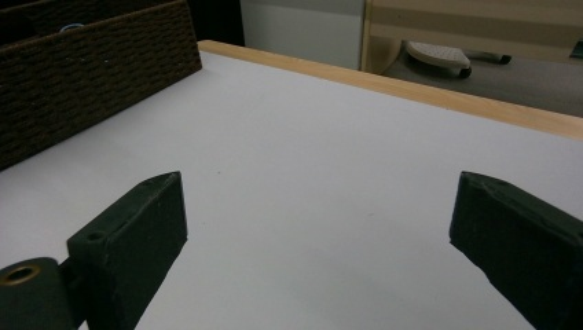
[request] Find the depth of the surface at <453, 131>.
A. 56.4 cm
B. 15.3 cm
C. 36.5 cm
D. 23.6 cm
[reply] C.
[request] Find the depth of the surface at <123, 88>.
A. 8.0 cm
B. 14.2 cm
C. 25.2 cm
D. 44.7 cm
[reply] D.
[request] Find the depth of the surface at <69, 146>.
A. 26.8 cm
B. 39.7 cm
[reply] B.
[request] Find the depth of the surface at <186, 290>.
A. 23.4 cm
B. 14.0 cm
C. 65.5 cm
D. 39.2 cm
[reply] A.
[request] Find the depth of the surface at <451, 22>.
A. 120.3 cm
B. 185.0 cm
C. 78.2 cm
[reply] A.
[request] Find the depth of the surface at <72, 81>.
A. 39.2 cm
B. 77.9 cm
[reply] A.
